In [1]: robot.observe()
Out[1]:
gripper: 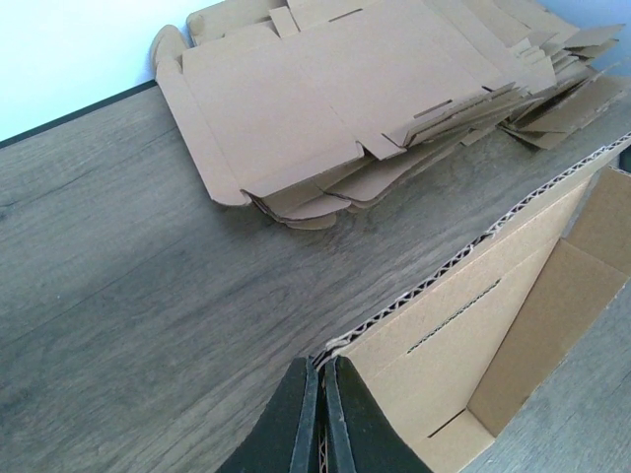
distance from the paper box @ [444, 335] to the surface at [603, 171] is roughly 0.083 m
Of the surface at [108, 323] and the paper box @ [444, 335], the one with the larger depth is the surface at [108, 323].
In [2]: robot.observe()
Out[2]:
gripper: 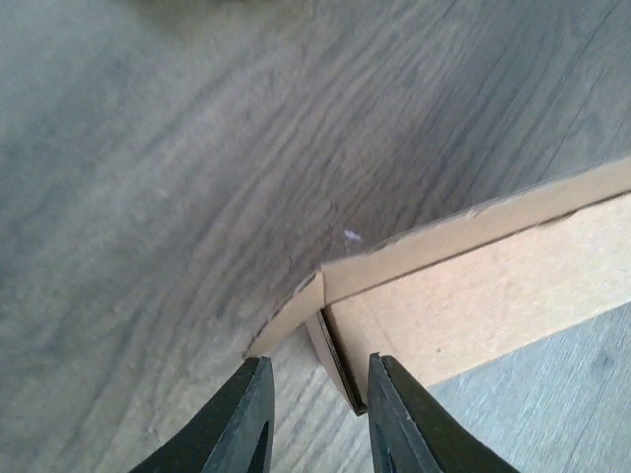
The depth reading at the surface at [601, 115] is 0.281 m.
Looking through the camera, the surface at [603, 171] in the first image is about 0.138 m away.
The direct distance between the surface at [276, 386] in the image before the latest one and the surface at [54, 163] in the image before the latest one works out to 0.344 m.
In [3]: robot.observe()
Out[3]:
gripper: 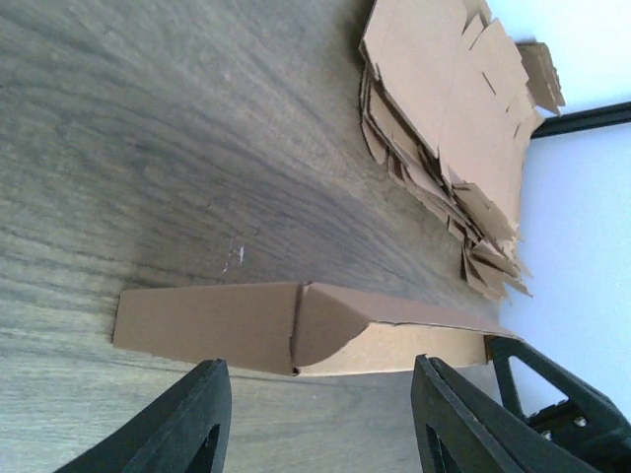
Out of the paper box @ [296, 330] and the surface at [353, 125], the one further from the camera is the surface at [353, 125].
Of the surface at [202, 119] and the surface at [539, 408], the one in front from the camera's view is the surface at [202, 119].
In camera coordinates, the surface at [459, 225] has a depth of 0.571 m.
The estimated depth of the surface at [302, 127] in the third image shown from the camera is 0.327 m.
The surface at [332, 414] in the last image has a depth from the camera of 0.345 m.
